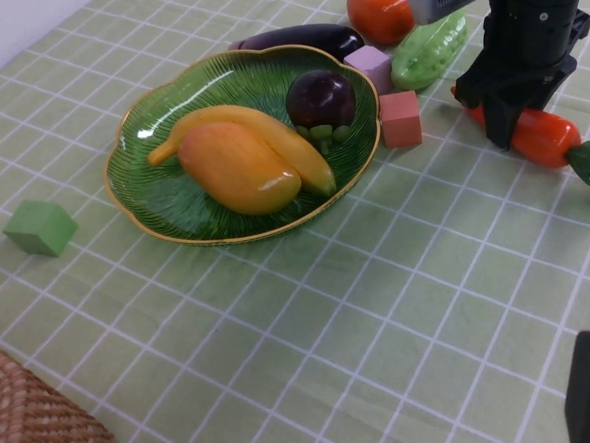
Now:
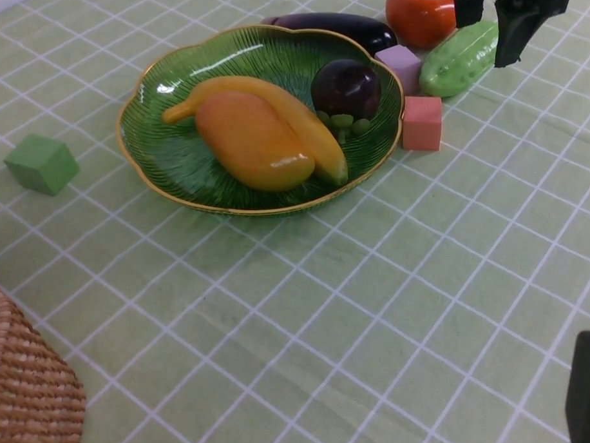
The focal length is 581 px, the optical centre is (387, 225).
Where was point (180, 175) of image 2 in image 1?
[174, 214]
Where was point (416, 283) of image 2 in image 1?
[419, 279]
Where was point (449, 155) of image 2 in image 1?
[434, 145]
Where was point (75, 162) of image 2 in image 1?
[72, 220]
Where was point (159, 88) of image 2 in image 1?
[140, 132]
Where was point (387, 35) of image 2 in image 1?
[353, 38]
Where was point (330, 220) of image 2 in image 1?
[326, 232]
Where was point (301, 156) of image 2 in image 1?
[286, 174]
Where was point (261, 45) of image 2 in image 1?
[231, 71]
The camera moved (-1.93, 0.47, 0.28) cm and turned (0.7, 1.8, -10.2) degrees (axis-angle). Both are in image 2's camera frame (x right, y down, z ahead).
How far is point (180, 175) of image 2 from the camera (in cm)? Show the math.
In image 1: (174, 214)
Lens distortion: small
Corrected for the turn = (174, 214) rotated by (-0.7, -1.8, 10.2) degrees = (158, 181)
Shift in x = 158 − 180 = -22 px
Pixels from centre = 158 − 387 = -229 px
Depth = (focal length × move right − pixels from centre × move ahead) ÷ shift = (581 × (-1.93) − (-229) × 0.28) ÷ (-22) = (-1121.33 − (-64.12)) ÷ (-22) = -1057.21 ÷ (-22) = 48.1 cm
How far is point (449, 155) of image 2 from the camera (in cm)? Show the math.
In image 1: (434, 145)
Lens distortion: small
Corrected for the turn = (434, 145) rotated by (-0.7, -1.8, 10.2) degrees = (428, 160)
Shift in x = 428 − 449 = -21 px
Pixels from centre = 428 − 387 = 41 px
Depth = (focal length × move right − pixels from centre × move ahead) ÷ shift = (581 × (-1.93) − 41 × 0.28) ÷ (-21) = (-1121.33 − 11.48) ÷ (-21) = -1132.81 ÷ (-21) = 53.9 cm
